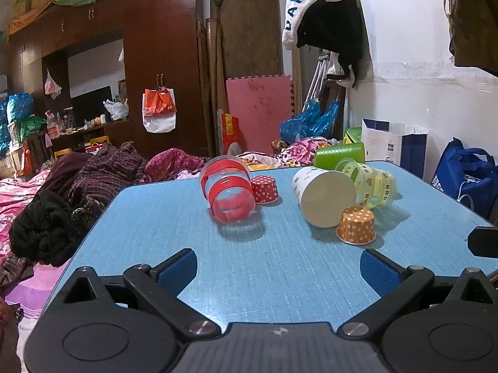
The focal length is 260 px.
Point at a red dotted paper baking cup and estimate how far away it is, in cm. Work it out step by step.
Location: (265, 190)
Edge pixels: (261, 175), (268, 204)
Size in pixels = sqrt((268 - 261)^2 + (204 - 175)^2) = 30 px
Physical size: about 4.5 cm
Depth = focal length * physical size / size in pixels = 260 * 4.5 / 30 = 39.0 cm
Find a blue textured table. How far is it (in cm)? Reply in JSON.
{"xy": [146, 223], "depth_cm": 33.4}
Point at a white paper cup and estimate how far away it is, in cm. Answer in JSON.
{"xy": [321, 197], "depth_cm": 29.7}
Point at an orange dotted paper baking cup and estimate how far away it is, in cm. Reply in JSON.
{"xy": [356, 226], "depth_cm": 27.7}
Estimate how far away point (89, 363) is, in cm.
3.7
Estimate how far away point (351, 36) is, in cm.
119.5
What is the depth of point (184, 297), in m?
0.214
